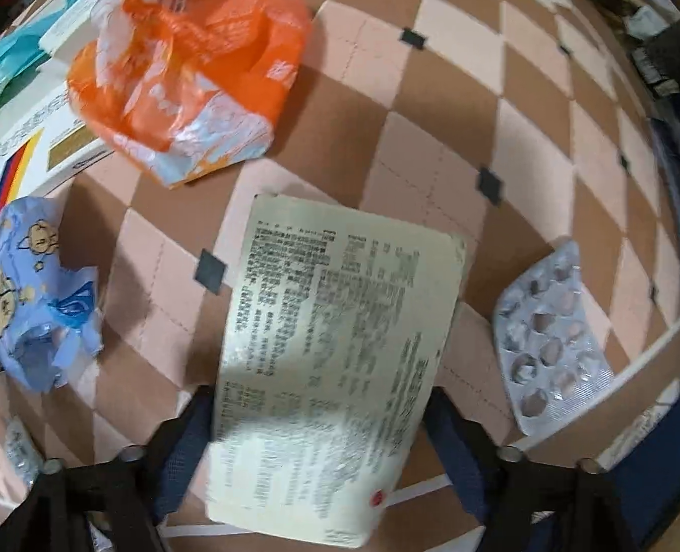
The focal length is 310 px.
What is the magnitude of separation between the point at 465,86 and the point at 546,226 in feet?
0.347

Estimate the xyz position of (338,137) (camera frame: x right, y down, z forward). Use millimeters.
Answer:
(0, -76, 159)

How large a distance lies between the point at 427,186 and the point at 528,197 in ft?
0.238

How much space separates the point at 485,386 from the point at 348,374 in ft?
0.357

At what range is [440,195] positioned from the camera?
163 mm

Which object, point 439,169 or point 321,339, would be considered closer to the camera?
point 321,339

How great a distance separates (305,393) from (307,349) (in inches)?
0.65

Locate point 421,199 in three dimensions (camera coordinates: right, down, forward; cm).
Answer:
(4.5, -4.2, 16.2)

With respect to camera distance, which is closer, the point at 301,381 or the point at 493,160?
the point at 301,381

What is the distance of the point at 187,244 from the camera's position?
0.148m

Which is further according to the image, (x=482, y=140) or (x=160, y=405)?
(x=482, y=140)

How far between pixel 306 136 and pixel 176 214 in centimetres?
8.2

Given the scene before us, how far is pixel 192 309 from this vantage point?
147 mm

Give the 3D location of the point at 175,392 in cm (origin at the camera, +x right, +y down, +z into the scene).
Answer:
(-9.0, 6.3, 14.5)

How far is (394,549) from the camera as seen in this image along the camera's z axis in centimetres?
15.7

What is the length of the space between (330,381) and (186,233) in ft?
0.350

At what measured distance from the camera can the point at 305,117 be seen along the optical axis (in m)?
0.157

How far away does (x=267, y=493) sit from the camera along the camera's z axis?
10.4cm

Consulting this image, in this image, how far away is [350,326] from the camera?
106 mm

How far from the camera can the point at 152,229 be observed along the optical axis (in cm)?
14.6

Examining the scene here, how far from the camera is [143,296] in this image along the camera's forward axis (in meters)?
0.145
